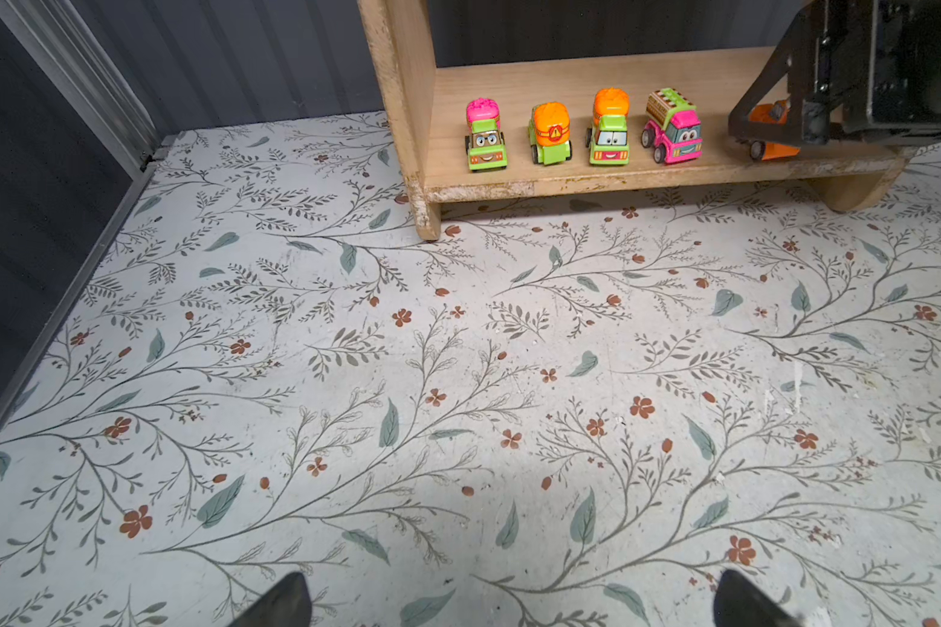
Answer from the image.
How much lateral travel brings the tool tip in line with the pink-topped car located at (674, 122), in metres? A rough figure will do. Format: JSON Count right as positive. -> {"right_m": 0.12}
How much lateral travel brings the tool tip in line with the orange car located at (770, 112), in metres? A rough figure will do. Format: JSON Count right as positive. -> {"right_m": 0.19}
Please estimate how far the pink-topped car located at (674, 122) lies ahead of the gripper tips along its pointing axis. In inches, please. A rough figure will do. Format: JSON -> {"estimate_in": 11}
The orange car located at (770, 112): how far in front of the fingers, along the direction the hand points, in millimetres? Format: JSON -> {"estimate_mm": 265}
